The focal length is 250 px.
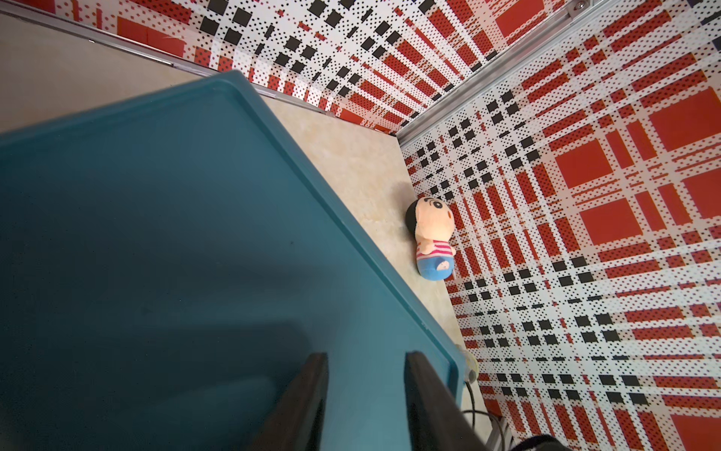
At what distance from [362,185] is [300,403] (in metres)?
0.452

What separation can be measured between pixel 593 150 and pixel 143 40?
757 millimetres

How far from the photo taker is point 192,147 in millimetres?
105

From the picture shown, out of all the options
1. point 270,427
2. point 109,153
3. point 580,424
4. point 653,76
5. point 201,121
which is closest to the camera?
point 270,427

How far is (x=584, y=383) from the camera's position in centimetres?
51.7

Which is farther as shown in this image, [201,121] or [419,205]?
[419,205]

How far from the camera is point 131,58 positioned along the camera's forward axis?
287 millimetres

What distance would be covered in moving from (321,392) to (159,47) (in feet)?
1.515

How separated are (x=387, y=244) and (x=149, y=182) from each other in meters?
0.433

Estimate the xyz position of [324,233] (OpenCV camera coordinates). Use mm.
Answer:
(-18, 5, 125)

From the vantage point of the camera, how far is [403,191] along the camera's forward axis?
61.0 cm

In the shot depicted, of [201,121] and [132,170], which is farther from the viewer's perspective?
[201,121]

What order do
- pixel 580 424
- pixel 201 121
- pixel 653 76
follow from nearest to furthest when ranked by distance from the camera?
pixel 201 121 → pixel 653 76 → pixel 580 424

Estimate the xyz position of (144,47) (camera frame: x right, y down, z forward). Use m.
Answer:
(-0.285, -0.216, 0.331)

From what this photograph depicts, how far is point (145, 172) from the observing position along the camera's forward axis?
9.2 cm

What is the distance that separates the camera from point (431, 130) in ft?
2.277

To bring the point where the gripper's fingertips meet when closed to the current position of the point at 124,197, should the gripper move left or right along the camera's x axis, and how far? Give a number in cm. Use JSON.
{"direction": "left", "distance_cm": 8.1}

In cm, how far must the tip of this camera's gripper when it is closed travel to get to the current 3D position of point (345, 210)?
7.2

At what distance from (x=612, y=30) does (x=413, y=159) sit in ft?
1.448

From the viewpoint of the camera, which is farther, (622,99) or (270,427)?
(622,99)

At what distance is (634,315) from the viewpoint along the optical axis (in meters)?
0.465

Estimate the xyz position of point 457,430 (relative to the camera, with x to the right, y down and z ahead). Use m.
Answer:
(0.023, 0.045, 0.059)

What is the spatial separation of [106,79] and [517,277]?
0.753m

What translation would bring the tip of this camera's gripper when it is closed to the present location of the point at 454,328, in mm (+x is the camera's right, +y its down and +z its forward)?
(213, 176, 482)

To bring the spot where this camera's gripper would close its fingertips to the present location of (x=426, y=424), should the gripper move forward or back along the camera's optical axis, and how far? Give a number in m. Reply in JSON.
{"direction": "back", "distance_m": 0.028}

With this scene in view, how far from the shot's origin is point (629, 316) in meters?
0.468

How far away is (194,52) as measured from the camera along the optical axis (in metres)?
0.368
